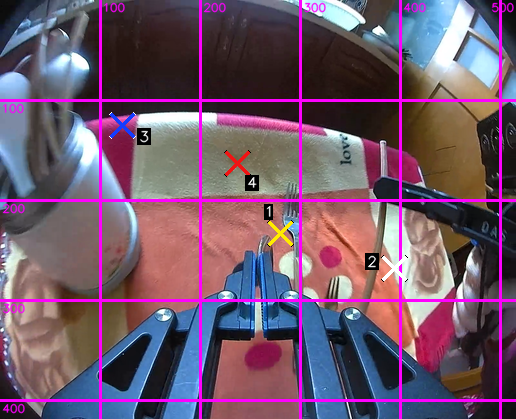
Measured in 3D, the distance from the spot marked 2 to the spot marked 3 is 16.1 inches.
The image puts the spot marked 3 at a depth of 6.9 inches.
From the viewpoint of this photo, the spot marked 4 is 9.0 inches away.
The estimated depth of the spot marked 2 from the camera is 9.3 inches.
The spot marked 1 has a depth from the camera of 8.7 inches.
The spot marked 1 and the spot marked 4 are 3.7 inches apart.
